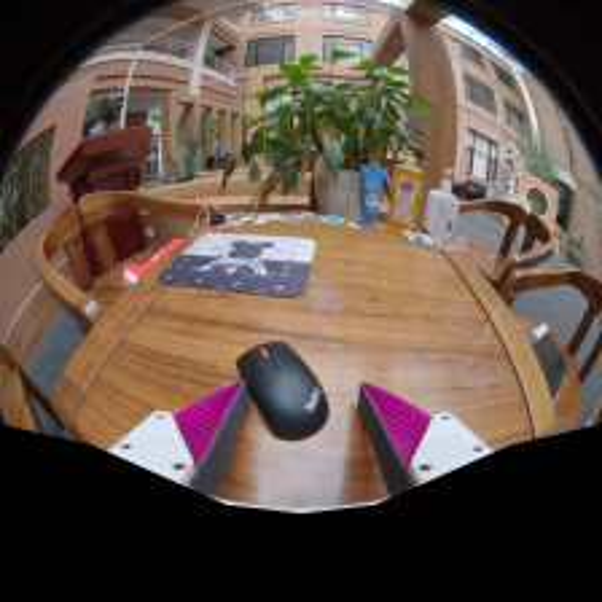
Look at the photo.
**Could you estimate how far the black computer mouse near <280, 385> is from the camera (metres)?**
0.177 m

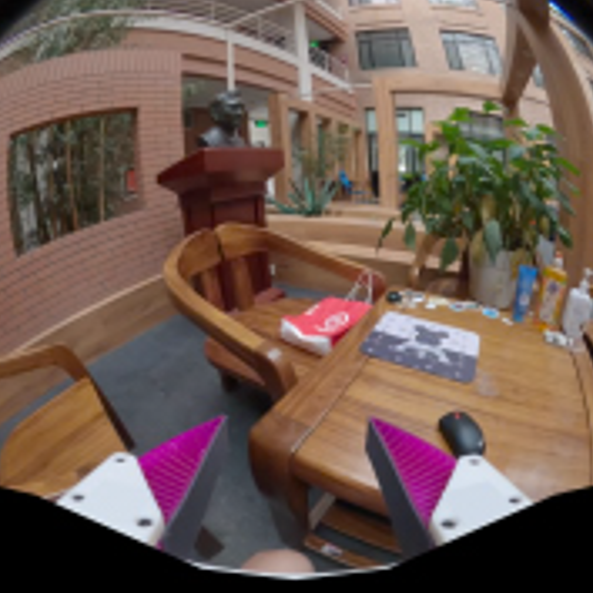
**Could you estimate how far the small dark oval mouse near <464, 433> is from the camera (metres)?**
0.338 m

